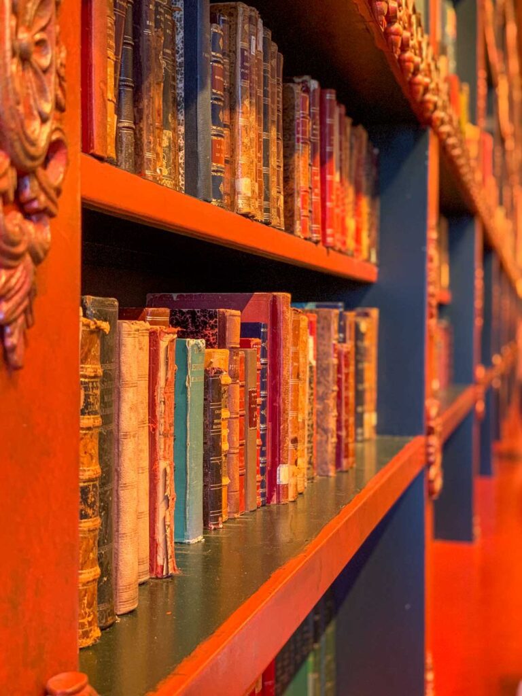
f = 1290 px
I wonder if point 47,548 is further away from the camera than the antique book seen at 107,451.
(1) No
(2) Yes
(1)
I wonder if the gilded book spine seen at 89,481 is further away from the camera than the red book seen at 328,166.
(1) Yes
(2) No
(2)
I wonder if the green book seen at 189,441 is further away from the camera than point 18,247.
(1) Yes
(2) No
(1)
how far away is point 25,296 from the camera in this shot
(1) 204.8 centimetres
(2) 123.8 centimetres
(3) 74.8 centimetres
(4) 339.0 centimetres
(3)
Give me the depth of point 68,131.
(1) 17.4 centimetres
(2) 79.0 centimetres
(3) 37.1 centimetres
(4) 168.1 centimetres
(2)
